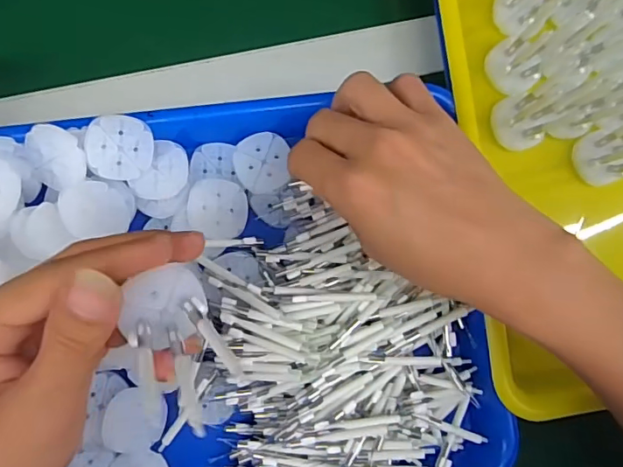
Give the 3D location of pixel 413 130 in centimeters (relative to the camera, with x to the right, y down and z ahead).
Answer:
(4.8, -4.9, 23.5)

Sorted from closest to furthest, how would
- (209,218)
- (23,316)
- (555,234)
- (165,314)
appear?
(23,316) < (165,314) < (555,234) < (209,218)

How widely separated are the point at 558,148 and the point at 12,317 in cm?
33.2

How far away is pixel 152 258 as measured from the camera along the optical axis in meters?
0.20

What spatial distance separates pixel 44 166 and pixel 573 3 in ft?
1.16

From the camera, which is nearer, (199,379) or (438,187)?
(438,187)

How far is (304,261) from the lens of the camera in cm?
29.1

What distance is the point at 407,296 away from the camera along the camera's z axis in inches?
11.70

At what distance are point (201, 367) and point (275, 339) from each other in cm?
4.9

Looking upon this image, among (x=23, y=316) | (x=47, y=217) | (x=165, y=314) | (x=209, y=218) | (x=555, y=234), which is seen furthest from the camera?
(x=209, y=218)

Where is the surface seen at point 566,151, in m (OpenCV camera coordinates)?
(0.174, -0.056, 0.336)

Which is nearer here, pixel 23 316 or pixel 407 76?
pixel 23 316

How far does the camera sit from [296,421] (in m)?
0.28

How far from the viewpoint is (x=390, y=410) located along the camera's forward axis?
0.28 metres

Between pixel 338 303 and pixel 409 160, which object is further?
pixel 338 303

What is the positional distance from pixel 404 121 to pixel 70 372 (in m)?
0.18

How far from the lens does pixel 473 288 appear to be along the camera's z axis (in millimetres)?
223

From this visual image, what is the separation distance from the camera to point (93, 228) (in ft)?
0.88

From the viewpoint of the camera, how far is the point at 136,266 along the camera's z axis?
195mm

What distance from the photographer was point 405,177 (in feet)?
0.72

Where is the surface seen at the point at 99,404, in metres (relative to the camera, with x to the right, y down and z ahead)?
(-0.123, 0.099, 0.285)

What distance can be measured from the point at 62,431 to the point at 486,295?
0.18 metres

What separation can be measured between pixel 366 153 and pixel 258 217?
10.3 cm
